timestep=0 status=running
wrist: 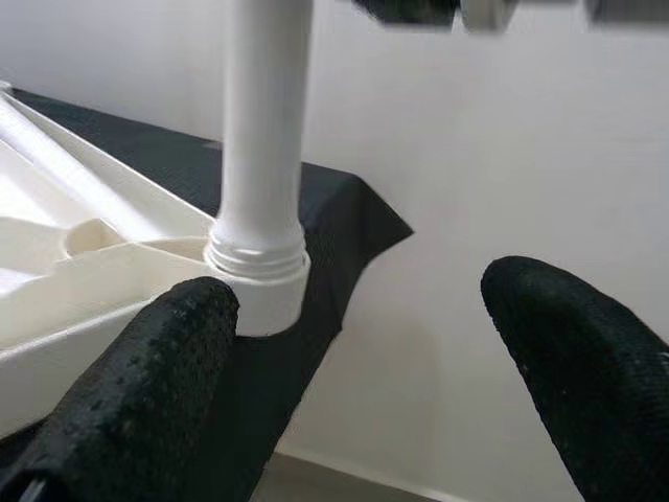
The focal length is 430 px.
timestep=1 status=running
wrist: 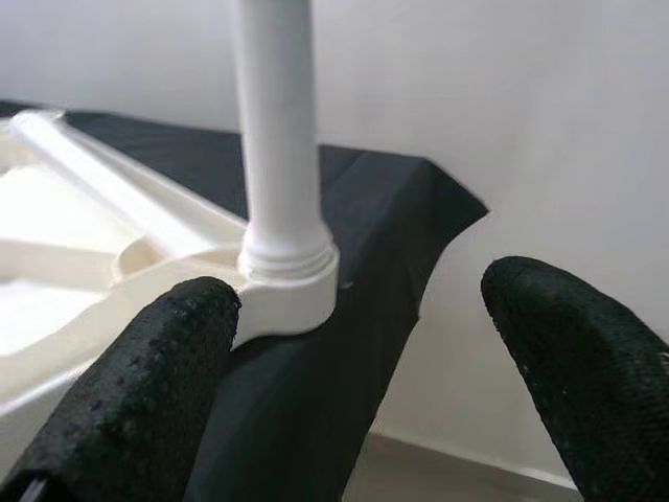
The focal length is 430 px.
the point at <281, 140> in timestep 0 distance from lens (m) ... 0.204
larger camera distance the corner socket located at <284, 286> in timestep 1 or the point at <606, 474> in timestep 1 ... corner socket located at <284, 286> in timestep 1
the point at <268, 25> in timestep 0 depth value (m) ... 0.185
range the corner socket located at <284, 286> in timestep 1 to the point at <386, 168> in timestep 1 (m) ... 0.275
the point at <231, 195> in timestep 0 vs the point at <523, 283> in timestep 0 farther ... point at <231, 195> in timestep 0
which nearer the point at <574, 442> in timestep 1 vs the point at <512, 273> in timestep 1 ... point at <574, 442> in timestep 1
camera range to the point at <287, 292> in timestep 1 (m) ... 0.243
